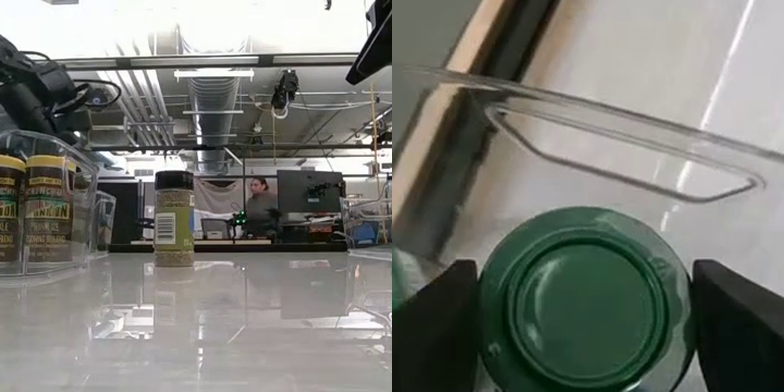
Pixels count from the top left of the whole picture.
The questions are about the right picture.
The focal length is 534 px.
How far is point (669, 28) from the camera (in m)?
0.264
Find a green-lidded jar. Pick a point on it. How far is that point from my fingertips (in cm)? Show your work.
Where the fingertips would meet: pixel (588, 283), depth ≈ 11.0 cm
Green-lidded jar: pixel (581, 299), depth ≈ 9.4 cm
Forward = object depth - fingertip depth = 9.4 - 11.0 = -1.6 cm
Right of the fingertips ≈ -0.3 cm
Down from the fingertips ≈ 0.0 cm
Distance = √(forward² + right² + down²) = √((-1.6)² + (-0.3)² + 0.0²) = 1.6 cm
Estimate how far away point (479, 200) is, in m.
0.253
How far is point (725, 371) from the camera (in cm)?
8.9
